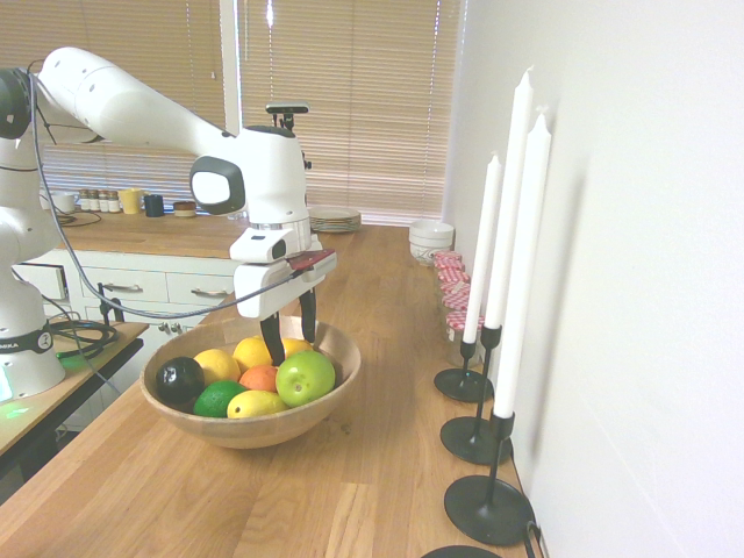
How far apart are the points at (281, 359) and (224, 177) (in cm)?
27.7
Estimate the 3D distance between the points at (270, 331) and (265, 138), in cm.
27.2
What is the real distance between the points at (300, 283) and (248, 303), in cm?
11.1
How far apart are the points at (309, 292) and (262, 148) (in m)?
0.246
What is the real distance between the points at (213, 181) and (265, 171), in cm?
8.2
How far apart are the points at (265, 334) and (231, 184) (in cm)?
22.1
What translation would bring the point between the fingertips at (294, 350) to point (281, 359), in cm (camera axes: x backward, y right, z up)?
4.9, -1.1, -0.6
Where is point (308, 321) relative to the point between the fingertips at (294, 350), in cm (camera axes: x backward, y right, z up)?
-2.2, 2.0, 4.5
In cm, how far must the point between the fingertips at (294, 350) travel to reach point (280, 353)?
5.5
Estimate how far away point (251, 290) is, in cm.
60.8
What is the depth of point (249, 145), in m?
0.612
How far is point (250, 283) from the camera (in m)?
0.608
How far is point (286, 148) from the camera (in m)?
0.614
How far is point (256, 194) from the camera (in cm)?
62.7
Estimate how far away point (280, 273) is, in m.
0.661
